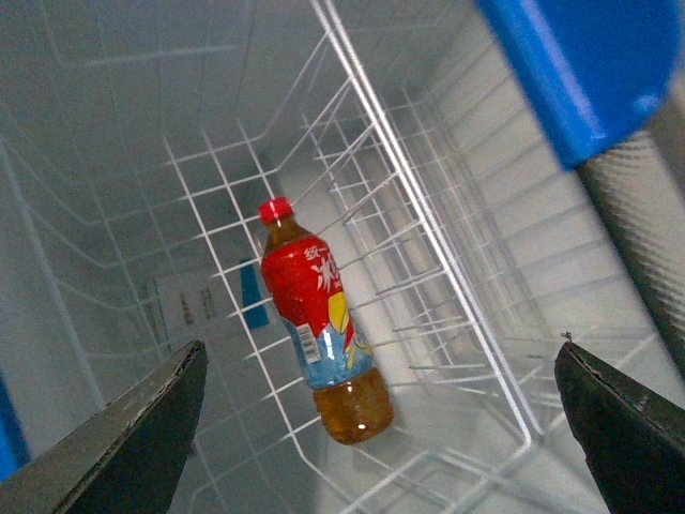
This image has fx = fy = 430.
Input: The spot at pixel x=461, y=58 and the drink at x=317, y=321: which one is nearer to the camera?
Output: the drink at x=317, y=321
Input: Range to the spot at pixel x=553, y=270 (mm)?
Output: approximately 508 millimeters
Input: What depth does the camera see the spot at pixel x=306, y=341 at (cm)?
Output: approximately 37.3 centimeters
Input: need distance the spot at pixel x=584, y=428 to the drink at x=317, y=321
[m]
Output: approximately 0.290 meters
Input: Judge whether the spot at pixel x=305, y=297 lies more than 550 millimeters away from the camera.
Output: no
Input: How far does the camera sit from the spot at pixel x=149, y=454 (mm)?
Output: approximately 76 millimeters
